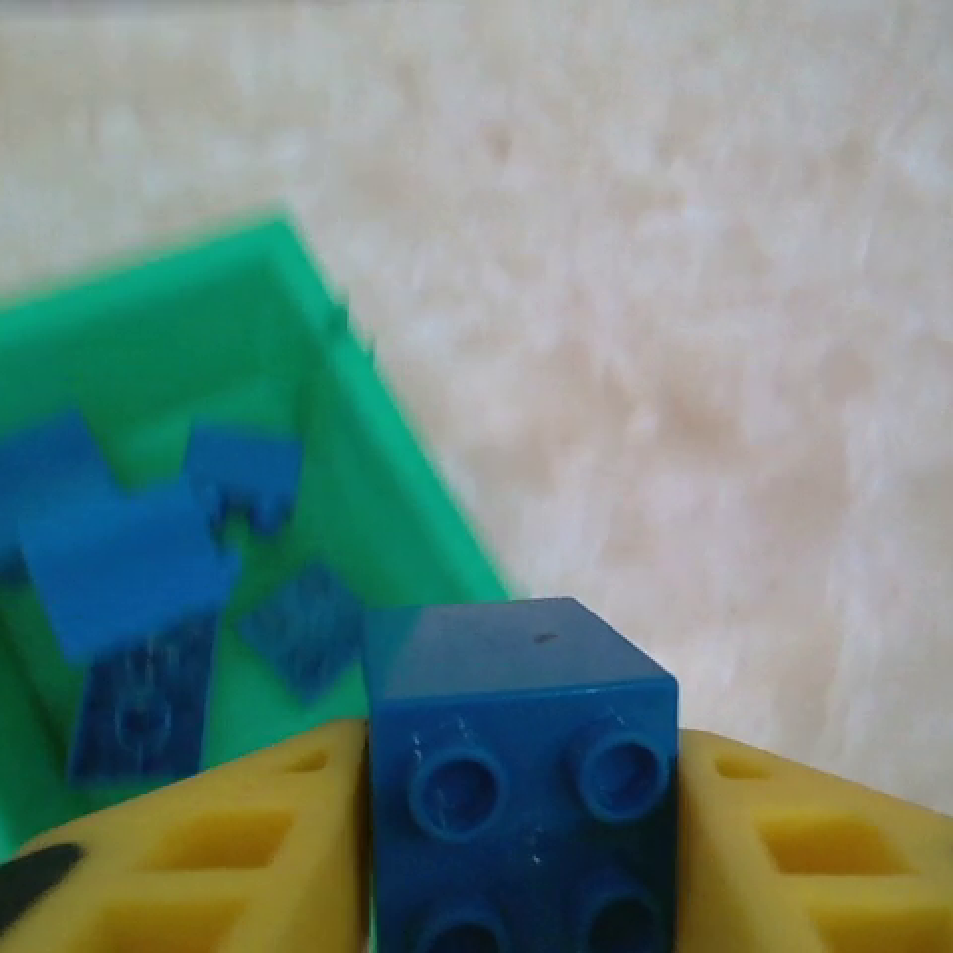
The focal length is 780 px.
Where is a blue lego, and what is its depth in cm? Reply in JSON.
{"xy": [525, 725], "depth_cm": 7.7}
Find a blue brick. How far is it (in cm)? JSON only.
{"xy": [304, 626], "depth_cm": 22.4}
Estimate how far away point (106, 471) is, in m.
0.209
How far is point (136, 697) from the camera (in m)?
0.202
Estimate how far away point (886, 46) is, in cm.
41.8
